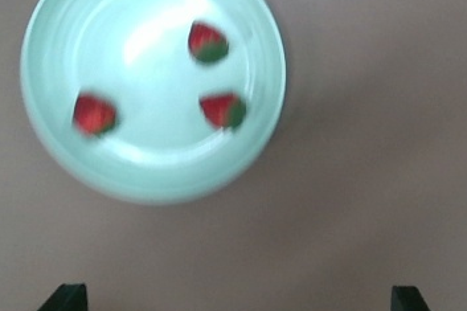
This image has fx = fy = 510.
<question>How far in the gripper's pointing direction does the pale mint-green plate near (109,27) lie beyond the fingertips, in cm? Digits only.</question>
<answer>24</answer>
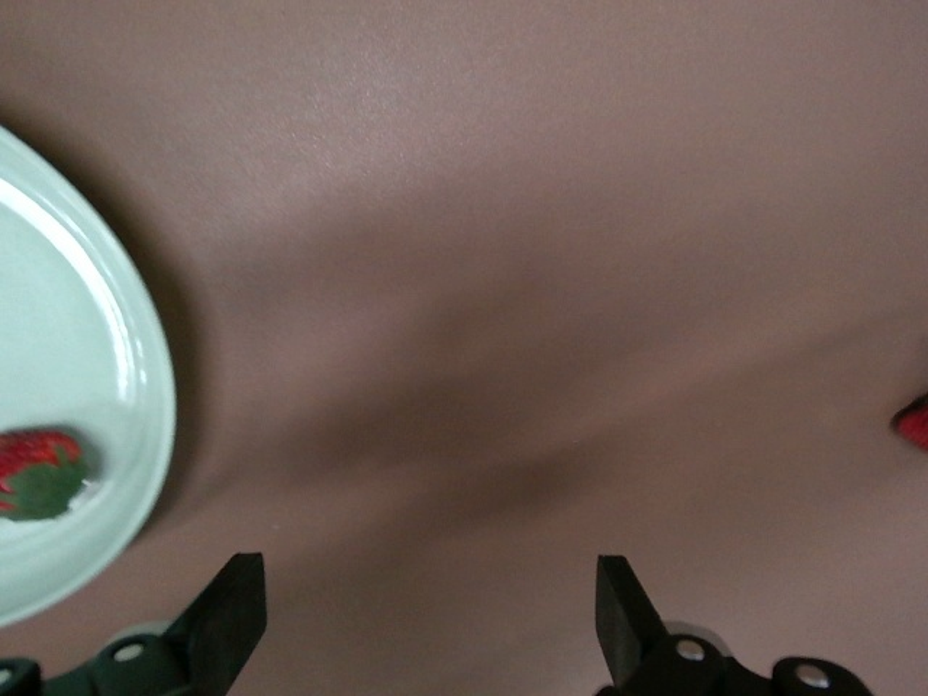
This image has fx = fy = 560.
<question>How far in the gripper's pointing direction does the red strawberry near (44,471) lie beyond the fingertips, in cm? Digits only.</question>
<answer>3</answer>
